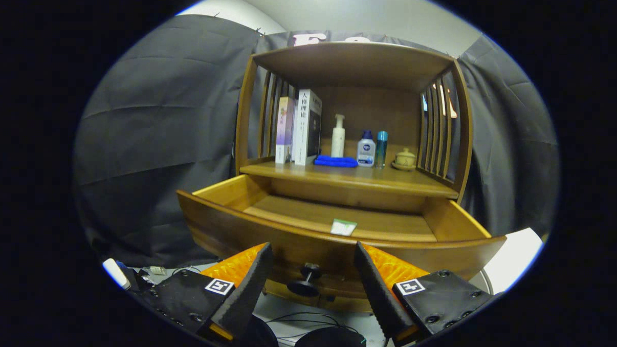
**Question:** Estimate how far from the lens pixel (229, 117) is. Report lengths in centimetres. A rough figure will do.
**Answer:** roughly 92 centimetres

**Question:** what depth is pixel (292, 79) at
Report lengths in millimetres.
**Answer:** roughly 578 millimetres

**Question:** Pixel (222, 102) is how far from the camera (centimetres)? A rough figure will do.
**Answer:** roughly 88 centimetres

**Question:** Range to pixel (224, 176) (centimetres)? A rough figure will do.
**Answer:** roughly 96 centimetres

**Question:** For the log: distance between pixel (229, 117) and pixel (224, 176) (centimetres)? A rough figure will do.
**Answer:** roughly 42 centimetres

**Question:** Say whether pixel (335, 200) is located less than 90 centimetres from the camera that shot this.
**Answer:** yes

